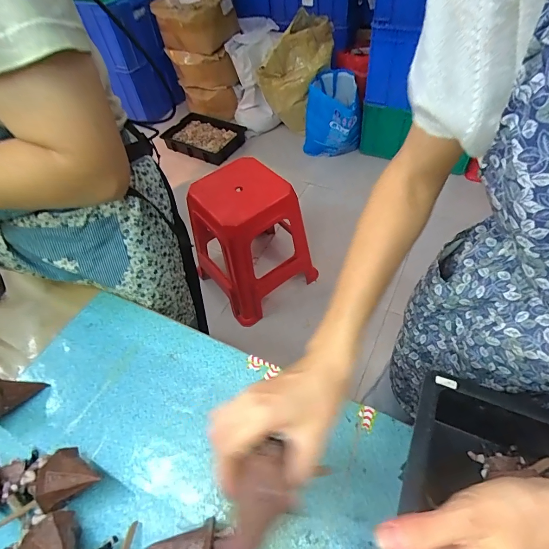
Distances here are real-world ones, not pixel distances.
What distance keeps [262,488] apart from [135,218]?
1.314 ft

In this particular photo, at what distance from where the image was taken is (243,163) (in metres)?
1.187

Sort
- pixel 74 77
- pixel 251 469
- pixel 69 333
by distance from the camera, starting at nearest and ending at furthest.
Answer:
pixel 251 469, pixel 74 77, pixel 69 333

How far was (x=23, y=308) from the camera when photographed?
61.2 centimetres

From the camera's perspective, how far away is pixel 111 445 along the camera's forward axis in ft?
1.517

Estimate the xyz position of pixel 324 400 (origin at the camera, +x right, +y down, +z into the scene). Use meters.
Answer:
(0.040, 0.101, 0.284)

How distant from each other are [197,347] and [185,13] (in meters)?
1.777

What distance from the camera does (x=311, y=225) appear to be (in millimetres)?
1711

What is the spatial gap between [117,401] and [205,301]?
3.148ft

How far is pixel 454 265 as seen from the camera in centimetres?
47.2

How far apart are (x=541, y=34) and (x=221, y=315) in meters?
1.306

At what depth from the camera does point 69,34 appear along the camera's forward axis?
30.7 cm

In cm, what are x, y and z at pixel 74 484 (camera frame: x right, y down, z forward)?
(-22.0, 23.1, 38.9)

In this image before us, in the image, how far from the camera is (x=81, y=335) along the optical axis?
0.566 meters

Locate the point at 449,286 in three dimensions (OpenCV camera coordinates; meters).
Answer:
(0.217, 0.015, 0.440)

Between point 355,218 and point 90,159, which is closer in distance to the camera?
point 90,159

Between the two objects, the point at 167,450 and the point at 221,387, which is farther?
the point at 221,387

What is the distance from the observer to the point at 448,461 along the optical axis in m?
0.412

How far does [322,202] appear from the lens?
1.757 m

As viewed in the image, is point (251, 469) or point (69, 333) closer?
point (251, 469)

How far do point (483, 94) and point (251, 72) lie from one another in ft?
5.926

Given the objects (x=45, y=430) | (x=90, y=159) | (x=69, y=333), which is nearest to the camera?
(x=90, y=159)

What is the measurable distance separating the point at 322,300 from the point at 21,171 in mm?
1205
